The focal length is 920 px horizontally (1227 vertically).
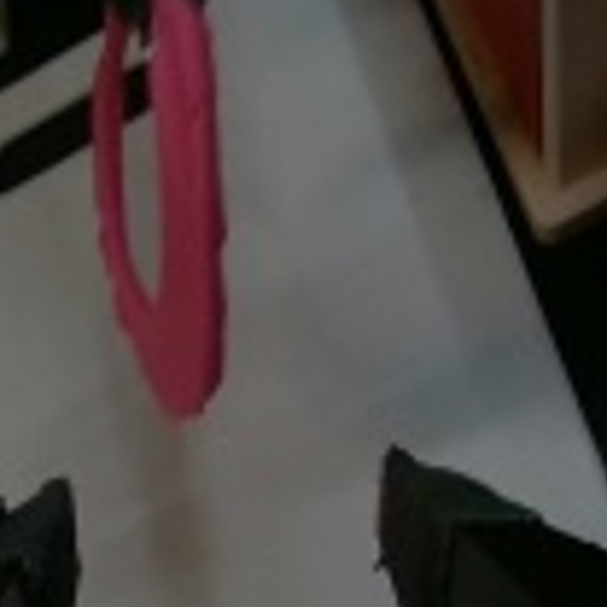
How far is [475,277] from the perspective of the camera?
0.976ft

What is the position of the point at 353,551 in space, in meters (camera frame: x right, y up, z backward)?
(0.014, -0.055, -0.270)

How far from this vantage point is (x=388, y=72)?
342 millimetres

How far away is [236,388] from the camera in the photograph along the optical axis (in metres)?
0.303

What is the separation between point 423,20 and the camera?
1.137 ft

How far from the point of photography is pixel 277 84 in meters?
0.354

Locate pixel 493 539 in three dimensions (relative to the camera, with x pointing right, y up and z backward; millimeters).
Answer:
(23, -22, -113)

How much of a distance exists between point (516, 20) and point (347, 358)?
3.51 inches

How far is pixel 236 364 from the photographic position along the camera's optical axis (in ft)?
1.006

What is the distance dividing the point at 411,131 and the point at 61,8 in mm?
175

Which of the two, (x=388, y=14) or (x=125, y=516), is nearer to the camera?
(x=125, y=516)

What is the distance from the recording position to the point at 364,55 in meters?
0.347

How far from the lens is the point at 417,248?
0.307m

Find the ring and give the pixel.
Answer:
(160, 189)

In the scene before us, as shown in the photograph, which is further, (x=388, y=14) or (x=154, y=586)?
(x=388, y=14)

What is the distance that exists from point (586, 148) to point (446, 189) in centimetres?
4.6

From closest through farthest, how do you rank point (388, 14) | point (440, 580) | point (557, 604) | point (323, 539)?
point (557, 604), point (440, 580), point (323, 539), point (388, 14)

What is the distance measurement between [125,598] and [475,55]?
0.177 m
